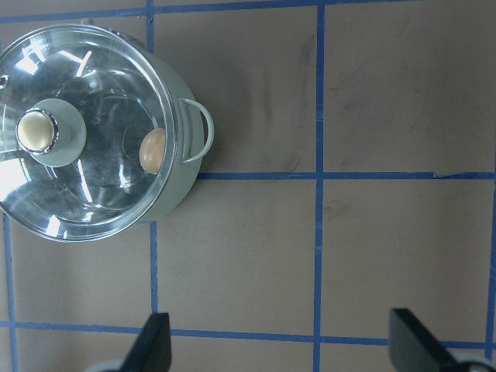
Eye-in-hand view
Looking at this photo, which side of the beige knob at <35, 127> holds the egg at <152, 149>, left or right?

Right

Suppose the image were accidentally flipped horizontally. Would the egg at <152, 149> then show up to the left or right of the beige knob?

Left

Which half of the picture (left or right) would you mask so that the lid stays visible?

Right

